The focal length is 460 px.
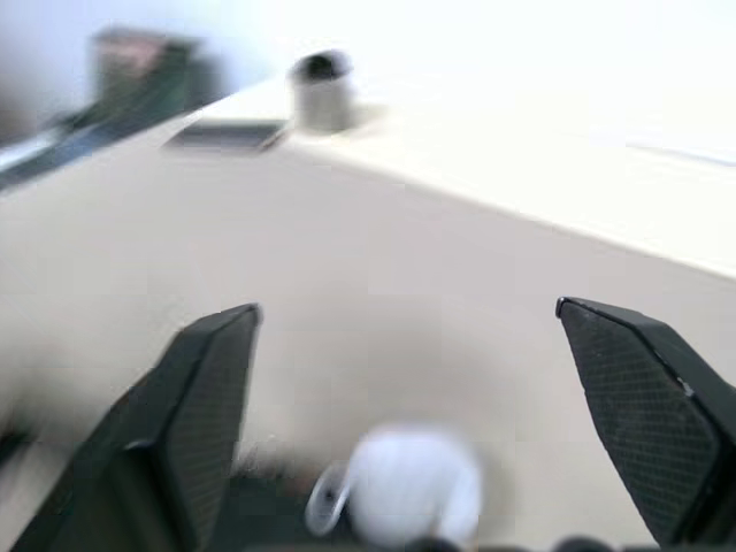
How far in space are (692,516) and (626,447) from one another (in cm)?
1.6

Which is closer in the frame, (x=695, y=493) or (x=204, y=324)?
(x=695, y=493)

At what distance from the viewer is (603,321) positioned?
8.7 centimetres

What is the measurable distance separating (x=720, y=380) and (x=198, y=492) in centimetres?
8.0

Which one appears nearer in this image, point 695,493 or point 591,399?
point 695,493

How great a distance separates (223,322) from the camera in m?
0.085

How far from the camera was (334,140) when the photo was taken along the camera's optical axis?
0.590 m

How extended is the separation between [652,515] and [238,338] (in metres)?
0.078

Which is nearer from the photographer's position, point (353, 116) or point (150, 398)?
point (150, 398)

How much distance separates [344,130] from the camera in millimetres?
612

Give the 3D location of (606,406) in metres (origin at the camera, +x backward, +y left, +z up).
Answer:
(-0.086, -0.047, -0.025)

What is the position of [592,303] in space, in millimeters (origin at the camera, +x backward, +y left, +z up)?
(-97, -49, -6)

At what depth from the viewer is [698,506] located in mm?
63

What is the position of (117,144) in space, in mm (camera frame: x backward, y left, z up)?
(-723, 392, 212)

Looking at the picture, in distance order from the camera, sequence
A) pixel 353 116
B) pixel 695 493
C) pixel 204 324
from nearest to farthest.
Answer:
1. pixel 695 493
2. pixel 204 324
3. pixel 353 116

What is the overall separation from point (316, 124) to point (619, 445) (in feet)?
1.899

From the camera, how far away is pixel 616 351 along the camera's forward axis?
8.2 cm

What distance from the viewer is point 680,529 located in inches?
2.60

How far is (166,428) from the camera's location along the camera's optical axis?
61 mm

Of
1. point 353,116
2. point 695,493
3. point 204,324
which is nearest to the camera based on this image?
point 695,493

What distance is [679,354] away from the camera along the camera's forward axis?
0.072 m

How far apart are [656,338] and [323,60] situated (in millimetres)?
615
